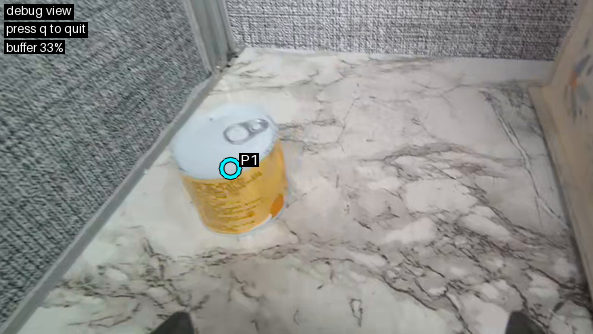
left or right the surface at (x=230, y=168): left
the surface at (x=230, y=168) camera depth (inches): 8.2
